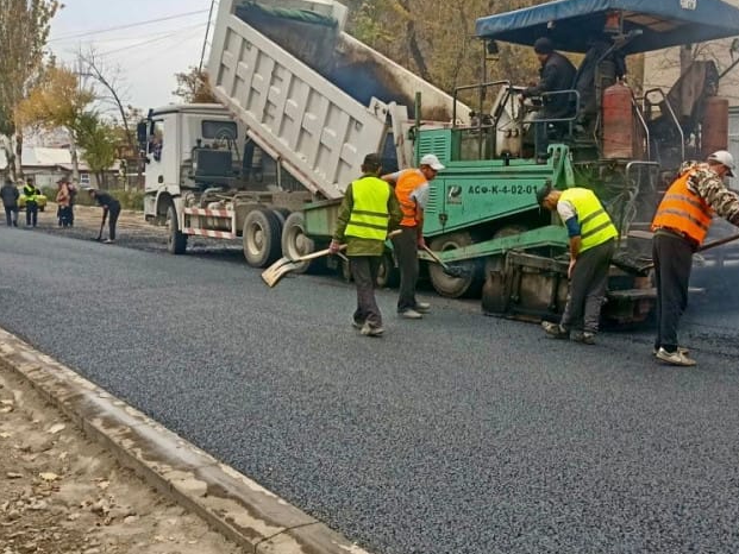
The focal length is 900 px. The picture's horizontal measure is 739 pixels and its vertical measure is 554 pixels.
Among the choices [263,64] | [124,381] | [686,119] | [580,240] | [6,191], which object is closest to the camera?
[124,381]

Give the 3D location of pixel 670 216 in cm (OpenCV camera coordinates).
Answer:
(201, -40, 597)

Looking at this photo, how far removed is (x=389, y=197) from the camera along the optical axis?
7479 millimetres

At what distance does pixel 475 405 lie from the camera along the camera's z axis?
192 inches

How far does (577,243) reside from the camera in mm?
6625

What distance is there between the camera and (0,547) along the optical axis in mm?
3139

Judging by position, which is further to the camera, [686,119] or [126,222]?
[126,222]

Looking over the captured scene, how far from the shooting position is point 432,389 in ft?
17.3

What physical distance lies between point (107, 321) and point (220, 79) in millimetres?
5890

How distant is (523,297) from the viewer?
779 cm

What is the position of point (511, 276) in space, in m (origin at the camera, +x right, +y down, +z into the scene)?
(1.24, -0.01, 7.87)

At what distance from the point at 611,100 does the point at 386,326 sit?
271 cm

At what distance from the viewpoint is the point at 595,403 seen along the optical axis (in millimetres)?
4927

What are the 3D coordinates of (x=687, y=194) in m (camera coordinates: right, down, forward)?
(2.12, -0.55, 5.95)

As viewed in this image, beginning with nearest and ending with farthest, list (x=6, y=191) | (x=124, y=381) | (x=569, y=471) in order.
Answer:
(x=569, y=471) → (x=124, y=381) → (x=6, y=191)

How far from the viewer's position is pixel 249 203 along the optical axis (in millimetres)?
12575

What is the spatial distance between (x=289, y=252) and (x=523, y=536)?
28.9 feet

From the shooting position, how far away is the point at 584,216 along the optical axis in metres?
6.66

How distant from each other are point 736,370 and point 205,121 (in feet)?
32.0

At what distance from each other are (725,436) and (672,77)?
10496 millimetres

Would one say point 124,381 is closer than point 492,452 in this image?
No

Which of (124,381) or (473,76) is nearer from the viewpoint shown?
(124,381)

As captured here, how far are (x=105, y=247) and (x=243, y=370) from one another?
34.7 feet
